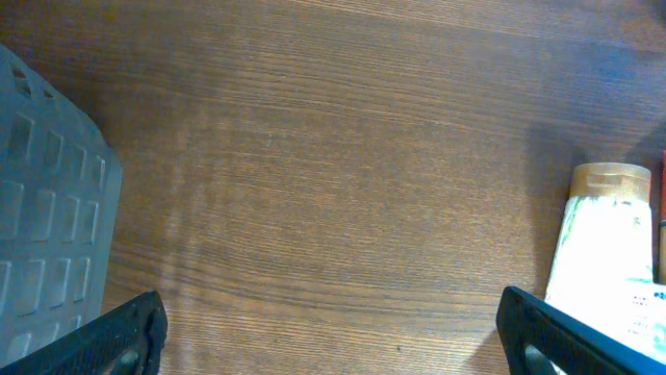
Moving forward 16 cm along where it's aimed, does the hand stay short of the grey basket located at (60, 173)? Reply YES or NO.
NO
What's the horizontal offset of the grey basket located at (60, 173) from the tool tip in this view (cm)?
16.3 cm to the left
